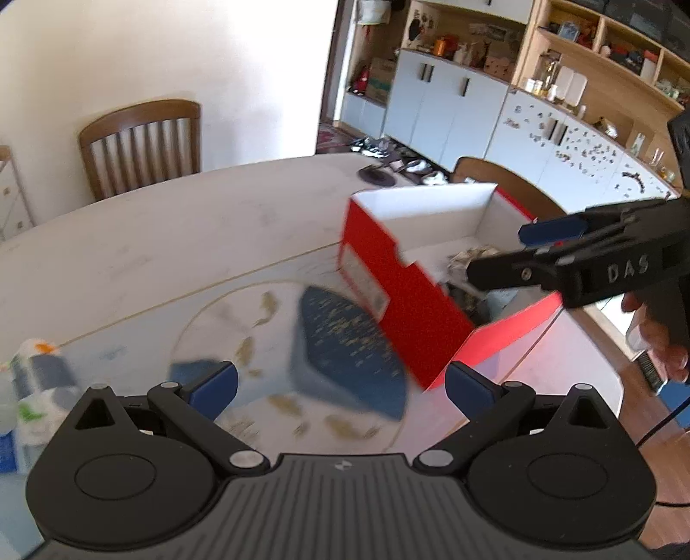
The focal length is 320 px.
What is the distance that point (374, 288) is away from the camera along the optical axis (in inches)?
14.34

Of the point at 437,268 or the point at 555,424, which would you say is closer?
the point at 555,424

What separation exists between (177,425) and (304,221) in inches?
17.82

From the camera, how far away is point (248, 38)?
2.910 feet

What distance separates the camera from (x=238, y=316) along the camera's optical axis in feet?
1.159

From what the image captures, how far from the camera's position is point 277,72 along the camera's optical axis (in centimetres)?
106.3

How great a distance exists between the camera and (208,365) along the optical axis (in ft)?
0.998

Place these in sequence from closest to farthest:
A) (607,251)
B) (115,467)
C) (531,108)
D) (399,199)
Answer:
(115,467)
(607,251)
(399,199)
(531,108)

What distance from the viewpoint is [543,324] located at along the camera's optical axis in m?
0.424

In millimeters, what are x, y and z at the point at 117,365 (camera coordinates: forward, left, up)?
(277, 238, -83)

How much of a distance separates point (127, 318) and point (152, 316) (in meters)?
0.035

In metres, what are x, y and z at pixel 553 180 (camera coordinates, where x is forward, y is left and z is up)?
(1.592, -1.292, 0.656)

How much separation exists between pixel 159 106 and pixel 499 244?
109.5 centimetres

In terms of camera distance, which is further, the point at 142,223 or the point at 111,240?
the point at 142,223

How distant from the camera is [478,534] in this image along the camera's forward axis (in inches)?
1.41

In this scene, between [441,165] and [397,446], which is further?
[441,165]

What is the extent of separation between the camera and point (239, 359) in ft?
1.037

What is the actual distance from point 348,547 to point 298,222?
48.4 centimetres

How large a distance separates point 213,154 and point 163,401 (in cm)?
130.6

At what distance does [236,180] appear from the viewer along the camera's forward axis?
22.03 inches

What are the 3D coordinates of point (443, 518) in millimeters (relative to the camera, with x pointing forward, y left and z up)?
(40, -16, -37)

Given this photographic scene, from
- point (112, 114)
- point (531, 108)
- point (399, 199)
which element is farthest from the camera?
point (531, 108)

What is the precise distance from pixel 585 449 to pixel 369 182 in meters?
0.632
